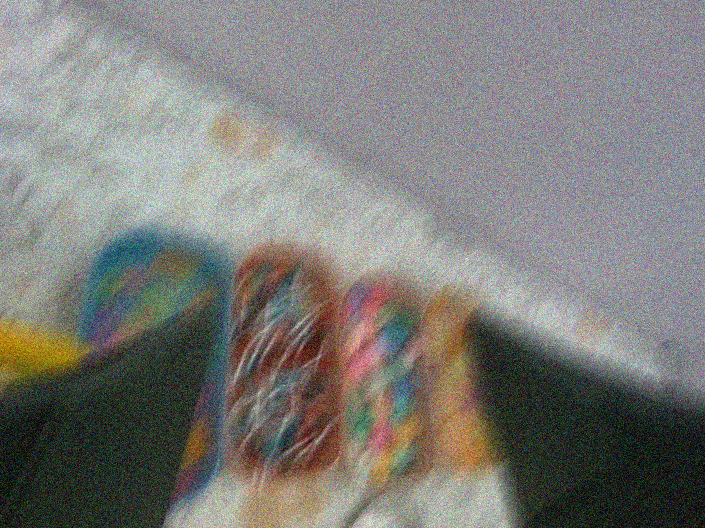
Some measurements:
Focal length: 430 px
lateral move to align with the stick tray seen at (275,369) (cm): left by 5.5
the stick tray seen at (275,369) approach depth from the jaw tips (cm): 8.2
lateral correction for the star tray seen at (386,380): right
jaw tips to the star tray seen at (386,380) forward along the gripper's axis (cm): 10.4
